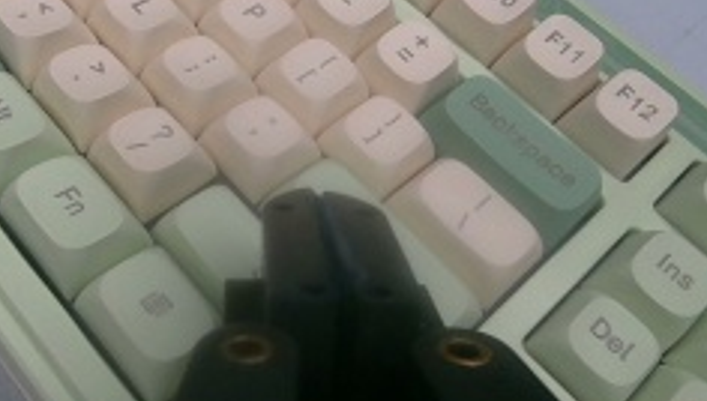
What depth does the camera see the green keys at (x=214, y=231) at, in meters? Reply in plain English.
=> The estimated depth of the green keys at (x=214, y=231) from the camera is 0.107 m.
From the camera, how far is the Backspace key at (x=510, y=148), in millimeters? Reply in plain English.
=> From the viewpoint of this photo, the Backspace key at (x=510, y=148) is 133 mm away.
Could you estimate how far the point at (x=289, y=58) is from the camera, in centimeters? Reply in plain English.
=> The distance from the camera to the point at (x=289, y=58) is 13.3 cm.
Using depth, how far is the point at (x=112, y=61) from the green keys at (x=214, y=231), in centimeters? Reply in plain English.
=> A straight line from the point at (x=112, y=61) to the green keys at (x=214, y=231) would be 4.2 cm long.
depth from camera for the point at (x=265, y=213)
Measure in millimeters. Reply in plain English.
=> The camera is separated from the point at (x=265, y=213) by 96 mm.
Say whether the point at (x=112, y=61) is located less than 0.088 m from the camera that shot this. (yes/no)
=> No.
